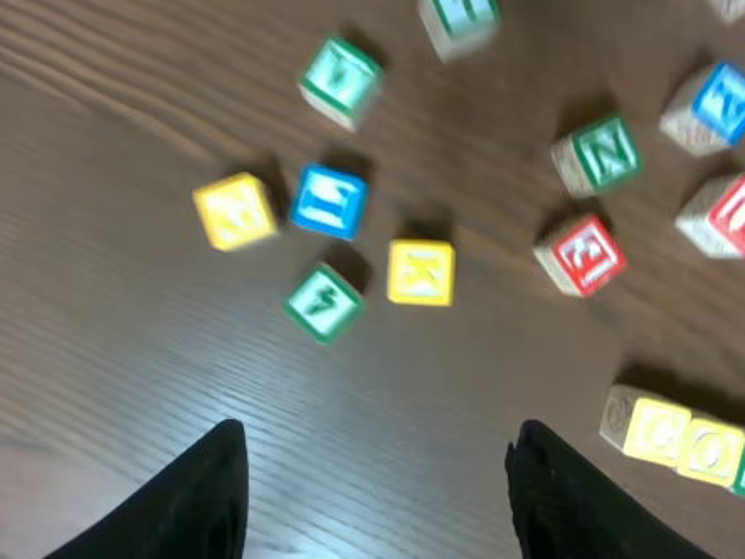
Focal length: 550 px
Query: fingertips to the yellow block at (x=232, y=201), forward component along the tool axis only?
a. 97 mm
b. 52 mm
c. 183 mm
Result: c
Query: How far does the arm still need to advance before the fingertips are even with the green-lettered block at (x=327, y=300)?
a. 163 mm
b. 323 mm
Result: a
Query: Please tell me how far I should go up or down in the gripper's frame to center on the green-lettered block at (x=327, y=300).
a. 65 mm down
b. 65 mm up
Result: a
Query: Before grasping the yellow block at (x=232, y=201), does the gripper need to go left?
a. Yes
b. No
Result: a
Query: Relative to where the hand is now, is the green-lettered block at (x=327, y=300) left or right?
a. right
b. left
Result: b
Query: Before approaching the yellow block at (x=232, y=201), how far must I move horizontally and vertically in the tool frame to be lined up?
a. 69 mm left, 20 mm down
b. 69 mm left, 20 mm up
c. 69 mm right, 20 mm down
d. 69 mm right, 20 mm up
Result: a
